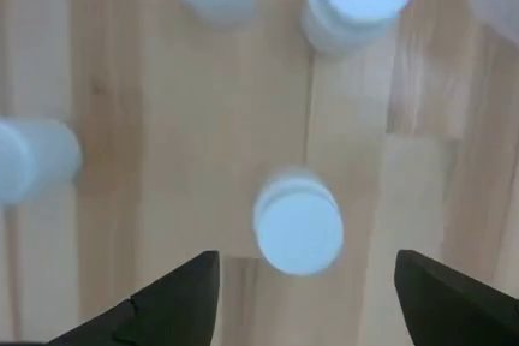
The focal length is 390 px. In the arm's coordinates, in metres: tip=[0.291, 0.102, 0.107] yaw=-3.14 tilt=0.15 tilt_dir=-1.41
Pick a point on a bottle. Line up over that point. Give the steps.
Bottle: pixel (355, 7)
Going straight down, the gripper lands at: (301, 217)
Offset right in the picture ~ 0.018 m
Offset up in the picture ~ 0.079 m
Picture right, in the arm's axes = (cos(yaw), sin(yaw)) = (cos(-3.14), sin(-3.14)) = (-1.000, -0.002)
Picture up, in the arm's axes = (-sin(yaw), cos(yaw)) = (0.002, -1.000)
Move = offset right * picture right + offset up * picture up = 0.018 * (-1.000, -0.002) + 0.079 * (0.002, -1.000) = (-0.018, -0.079) m
New position = tip + move = (0.291, 0.102) + (-0.018, -0.079) = (0.273, 0.023) m
Length of the move = sqrt((-0.018)**2 + (-0.079)**2) = 0.081 m
Already lined up (within 0.02 m)? 0.081 >= 0.02, so no
